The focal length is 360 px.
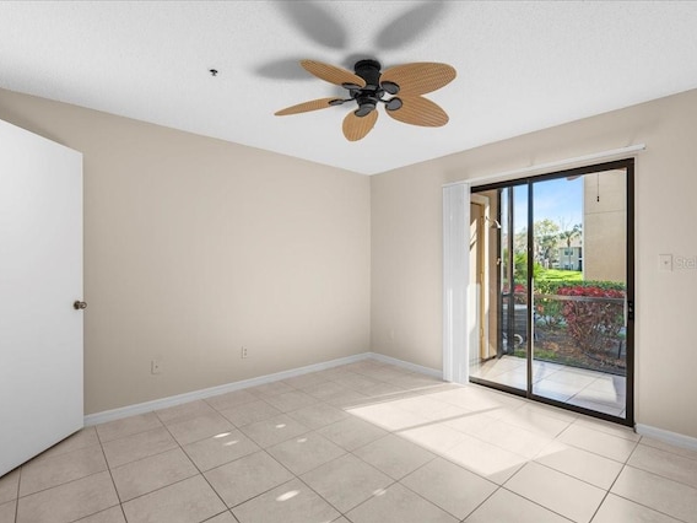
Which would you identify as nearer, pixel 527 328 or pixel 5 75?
pixel 5 75

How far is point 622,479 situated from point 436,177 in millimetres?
3139

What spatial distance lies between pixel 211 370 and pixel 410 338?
234cm

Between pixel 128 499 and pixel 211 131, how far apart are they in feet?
9.59

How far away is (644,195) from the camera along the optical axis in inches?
110

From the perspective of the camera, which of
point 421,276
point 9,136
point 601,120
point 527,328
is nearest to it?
point 9,136

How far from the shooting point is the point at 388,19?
182cm

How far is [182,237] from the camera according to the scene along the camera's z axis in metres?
3.33

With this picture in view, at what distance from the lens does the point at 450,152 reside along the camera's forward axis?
4.01 m

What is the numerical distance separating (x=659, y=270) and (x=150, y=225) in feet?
13.6

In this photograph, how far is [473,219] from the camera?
4098 millimetres

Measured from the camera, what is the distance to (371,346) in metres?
5.03

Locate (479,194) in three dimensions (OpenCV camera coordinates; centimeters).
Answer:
(149, -76, 408)

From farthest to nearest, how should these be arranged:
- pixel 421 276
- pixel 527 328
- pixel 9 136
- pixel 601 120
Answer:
pixel 421 276 > pixel 527 328 > pixel 601 120 > pixel 9 136

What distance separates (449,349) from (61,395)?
3.50m

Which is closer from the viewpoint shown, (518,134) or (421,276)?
(518,134)

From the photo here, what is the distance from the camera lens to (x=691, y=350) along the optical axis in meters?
2.58

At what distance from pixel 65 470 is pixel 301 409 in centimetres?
169

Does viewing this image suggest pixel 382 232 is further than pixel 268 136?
Yes

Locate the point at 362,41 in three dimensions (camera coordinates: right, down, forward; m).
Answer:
(0.08, -1.23, 2.00)

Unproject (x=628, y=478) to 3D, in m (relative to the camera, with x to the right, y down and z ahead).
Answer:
(1.72, 1.33, 2.21)

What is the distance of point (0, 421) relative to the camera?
85.4 inches

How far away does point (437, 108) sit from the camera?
7.43ft
